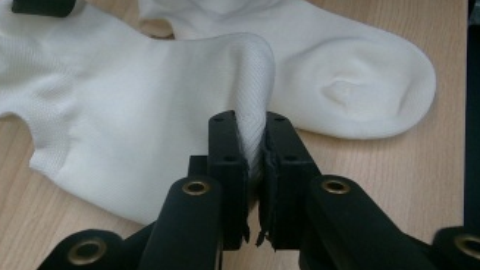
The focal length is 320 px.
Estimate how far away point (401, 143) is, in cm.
15.5
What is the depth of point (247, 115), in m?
0.104
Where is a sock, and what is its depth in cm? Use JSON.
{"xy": [355, 84], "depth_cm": 17.1}
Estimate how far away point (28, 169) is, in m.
0.167
